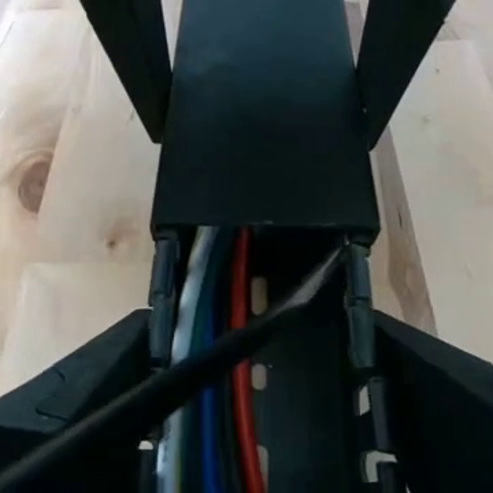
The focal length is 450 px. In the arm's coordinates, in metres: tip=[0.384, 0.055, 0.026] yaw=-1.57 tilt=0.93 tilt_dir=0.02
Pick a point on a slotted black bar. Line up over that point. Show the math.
Slotted black bar: pixel (307, 397)
Where the gripper would land: (259, 346)
Gap right in the image ≈ 0.012 m
Gap up in the image ≈ -0.014 m
Image right, in the arm's axes = (cos(yaw), sin(yaw)) = (cos(-1.57), sin(-1.57)) = (0.001, -1.000)
Image up, in the arm's axes = (-sin(yaw), cos(yaw)) = (1.000, 0.001)
Move = gap right × image right + gap up × image up = 0.012 × (0.001, -1.000) + (-0.014) × (1.000, 0.001) = (-0.014, -0.012) m
Target = tip + move = (0.384, 0.055) + (-0.014, -0.012) = (0.370, 0.043) m
Distance to move = √((-0.014)² + (-0.012)²) = 0.018 m
Already lined up (within 0.02 m)? 0.018 < 0.02, so yes
